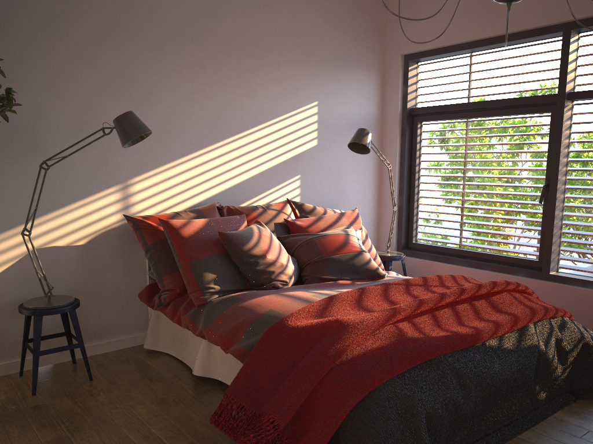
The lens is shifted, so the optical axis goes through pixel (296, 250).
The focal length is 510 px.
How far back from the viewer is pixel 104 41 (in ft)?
11.0

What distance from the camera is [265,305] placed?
9.49ft

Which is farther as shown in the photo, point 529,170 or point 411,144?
point 411,144

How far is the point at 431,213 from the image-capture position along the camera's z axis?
4990 mm

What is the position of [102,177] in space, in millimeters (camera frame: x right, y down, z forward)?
(-1302, -487, 3445)

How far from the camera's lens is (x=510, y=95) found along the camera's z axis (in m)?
4.26

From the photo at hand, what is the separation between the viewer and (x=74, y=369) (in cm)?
331

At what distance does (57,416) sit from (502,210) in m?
3.69

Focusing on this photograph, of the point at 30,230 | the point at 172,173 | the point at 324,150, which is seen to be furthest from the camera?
the point at 324,150

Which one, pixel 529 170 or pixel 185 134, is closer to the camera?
pixel 185 134

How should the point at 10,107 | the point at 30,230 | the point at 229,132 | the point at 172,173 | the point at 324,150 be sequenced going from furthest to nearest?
the point at 324,150 → the point at 229,132 → the point at 172,173 → the point at 30,230 → the point at 10,107

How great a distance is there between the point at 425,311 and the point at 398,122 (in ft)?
9.19

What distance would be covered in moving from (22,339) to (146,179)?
131cm

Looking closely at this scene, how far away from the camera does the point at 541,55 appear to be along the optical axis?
404cm

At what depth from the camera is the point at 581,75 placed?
3.83 m

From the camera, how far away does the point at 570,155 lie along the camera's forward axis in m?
3.95

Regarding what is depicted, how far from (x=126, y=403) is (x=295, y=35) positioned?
3.16m

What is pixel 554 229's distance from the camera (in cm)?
399

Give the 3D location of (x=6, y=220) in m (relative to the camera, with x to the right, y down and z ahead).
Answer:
(-1.76, -0.18, 3.11)

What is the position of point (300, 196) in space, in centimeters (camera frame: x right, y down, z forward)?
(3, -48, 456)

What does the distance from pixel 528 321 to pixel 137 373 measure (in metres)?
2.35

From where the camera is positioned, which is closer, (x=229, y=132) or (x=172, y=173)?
(x=172, y=173)

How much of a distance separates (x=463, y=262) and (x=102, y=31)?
3.42 meters
